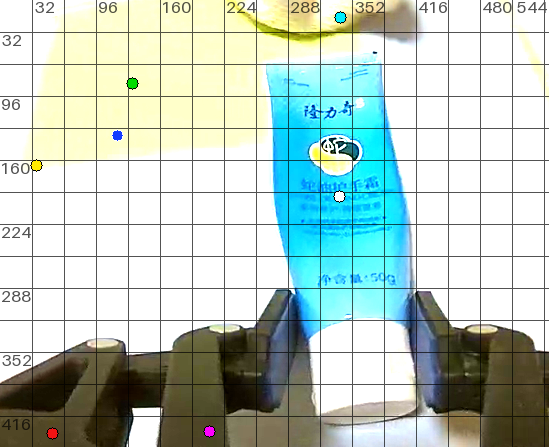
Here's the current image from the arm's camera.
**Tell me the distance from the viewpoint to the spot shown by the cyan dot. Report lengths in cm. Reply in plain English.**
21.9 cm from the camera.

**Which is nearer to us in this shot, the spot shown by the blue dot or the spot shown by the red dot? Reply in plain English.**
The nearer one is the spot shown by the red dot.

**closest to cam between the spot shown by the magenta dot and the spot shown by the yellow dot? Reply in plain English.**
It's the spot shown by the magenta dot.

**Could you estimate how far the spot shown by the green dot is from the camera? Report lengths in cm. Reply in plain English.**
Depth: 22.9 cm.

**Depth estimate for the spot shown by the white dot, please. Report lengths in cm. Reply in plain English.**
Close to 16.4 cm.

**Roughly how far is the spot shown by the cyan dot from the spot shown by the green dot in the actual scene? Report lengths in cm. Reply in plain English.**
roughly 9.2 cm

